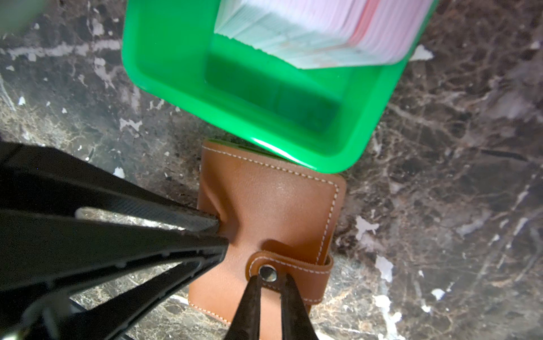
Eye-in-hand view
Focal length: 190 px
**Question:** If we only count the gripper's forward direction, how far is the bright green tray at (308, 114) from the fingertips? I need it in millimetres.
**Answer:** 40 millimeters from the fingertips.

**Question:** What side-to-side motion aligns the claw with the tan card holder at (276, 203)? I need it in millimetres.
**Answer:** Just about 5 millimeters right.

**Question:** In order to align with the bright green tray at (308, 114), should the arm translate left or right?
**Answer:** Easy: right.

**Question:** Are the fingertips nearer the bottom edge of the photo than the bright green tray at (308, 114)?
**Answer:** Yes.

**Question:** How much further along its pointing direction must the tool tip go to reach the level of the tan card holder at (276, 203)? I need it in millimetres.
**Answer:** 17 millimeters in the pointing direction.

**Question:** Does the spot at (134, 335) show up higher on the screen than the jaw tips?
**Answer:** No.

